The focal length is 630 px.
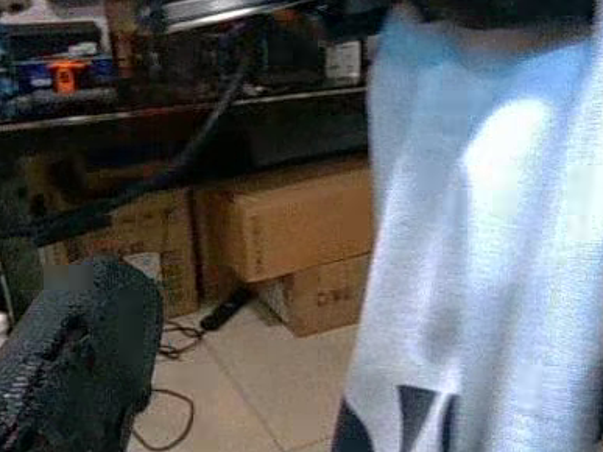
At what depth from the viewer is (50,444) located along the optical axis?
0.065 m

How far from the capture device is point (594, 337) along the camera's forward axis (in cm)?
8.1

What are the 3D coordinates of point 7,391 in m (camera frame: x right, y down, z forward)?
(-0.030, 0.017, 0.064)

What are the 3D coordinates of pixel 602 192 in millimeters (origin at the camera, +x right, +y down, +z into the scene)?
(41, -5, 85)

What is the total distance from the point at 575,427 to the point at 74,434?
6.3 cm

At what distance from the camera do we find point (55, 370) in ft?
0.225

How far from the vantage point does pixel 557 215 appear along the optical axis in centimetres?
8.9

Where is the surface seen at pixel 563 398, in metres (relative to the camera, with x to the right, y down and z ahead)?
(0.035, 0.023, 0.082)

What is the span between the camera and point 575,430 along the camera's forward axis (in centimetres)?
8.2

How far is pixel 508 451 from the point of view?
0.303 ft

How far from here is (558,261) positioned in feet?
0.277

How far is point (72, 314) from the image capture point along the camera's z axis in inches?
3.05

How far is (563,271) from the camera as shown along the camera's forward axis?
0.084 meters
